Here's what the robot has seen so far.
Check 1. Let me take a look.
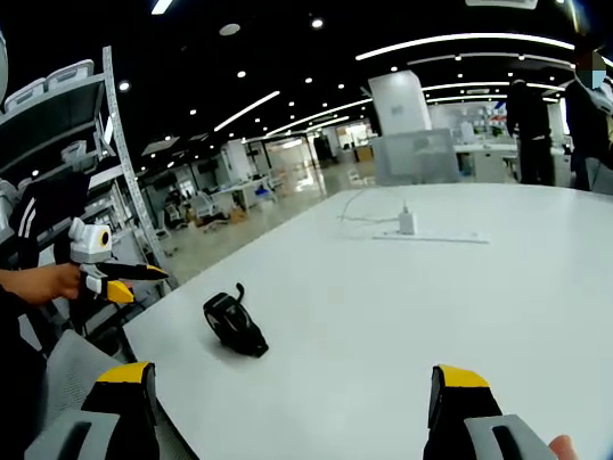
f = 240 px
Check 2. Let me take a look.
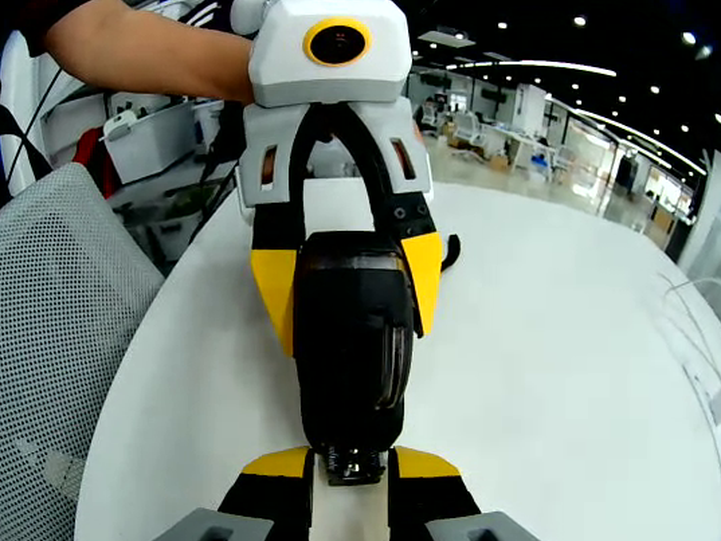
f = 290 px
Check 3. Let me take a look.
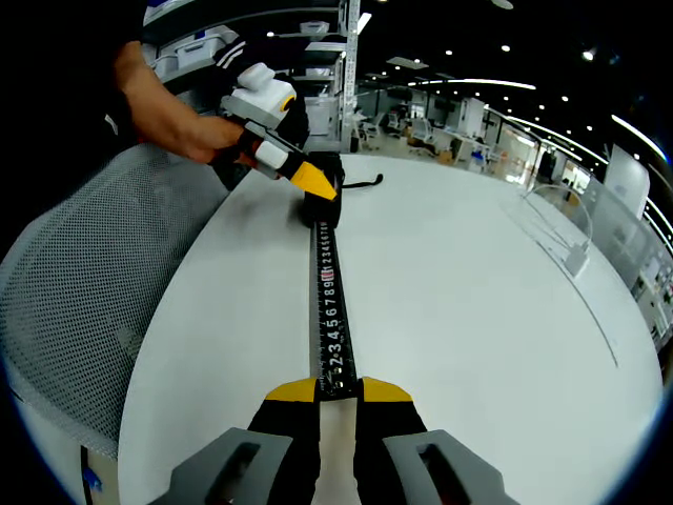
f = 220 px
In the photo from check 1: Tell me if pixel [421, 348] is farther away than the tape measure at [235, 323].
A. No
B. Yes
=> A. No
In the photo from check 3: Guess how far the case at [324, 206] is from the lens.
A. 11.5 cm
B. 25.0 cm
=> B. 25.0 cm
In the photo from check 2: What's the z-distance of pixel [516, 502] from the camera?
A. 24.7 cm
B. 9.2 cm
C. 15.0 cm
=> B. 9.2 cm
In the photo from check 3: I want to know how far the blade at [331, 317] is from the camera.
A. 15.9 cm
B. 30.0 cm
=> A. 15.9 cm
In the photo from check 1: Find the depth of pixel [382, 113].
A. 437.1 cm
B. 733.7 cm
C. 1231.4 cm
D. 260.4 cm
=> A. 437.1 cm
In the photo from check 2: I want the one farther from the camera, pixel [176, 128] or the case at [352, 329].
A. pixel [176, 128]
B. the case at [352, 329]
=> A. pixel [176, 128]
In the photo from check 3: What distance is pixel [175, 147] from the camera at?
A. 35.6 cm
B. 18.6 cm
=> B. 18.6 cm
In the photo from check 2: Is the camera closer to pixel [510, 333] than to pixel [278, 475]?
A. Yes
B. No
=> B. No
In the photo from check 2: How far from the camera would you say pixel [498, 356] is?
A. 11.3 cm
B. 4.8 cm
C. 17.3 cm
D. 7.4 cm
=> C. 17.3 cm
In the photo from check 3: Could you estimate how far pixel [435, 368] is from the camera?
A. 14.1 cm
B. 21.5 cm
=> A. 14.1 cm
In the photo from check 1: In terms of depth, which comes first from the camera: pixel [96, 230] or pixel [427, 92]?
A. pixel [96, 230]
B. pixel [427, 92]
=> A. pixel [96, 230]
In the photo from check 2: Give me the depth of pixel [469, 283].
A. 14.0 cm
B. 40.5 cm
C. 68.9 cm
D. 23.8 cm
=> D. 23.8 cm
